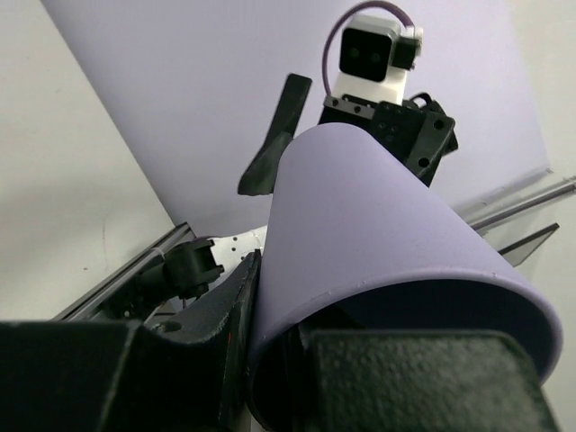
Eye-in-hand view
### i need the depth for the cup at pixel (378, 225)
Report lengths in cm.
8.9 centimetres.

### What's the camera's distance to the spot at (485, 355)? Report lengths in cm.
3.2 centimetres.

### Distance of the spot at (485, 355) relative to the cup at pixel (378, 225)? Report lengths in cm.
5.9 centimetres.

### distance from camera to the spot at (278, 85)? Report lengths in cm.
77.2 centimetres.

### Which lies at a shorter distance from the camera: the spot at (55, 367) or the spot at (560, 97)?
The spot at (55, 367).

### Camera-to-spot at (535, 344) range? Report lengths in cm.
9.4 centimetres.

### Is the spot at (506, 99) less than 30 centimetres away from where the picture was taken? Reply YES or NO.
NO.

